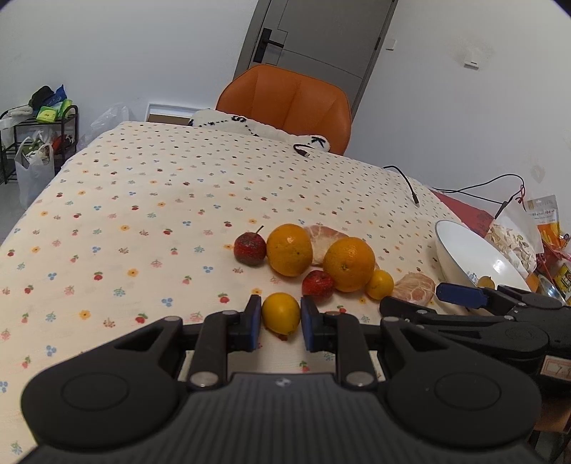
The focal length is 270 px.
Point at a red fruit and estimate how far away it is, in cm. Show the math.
Location: (248, 245)
Edge pixels: (245, 232), (254, 265)
Apparent size = sqrt((254 - 245)**2 + (265 - 232)**2) = 34 px
Real size ~ 2.6 cm
Distance from the camera = focal length * real size / apparent size = 270 * 2.6 / 34 = 20.6 cm
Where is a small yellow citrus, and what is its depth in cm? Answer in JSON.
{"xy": [280, 308], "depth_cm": 14.5}
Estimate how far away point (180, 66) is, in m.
1.264
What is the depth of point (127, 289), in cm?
14.9
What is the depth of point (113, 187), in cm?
22.8
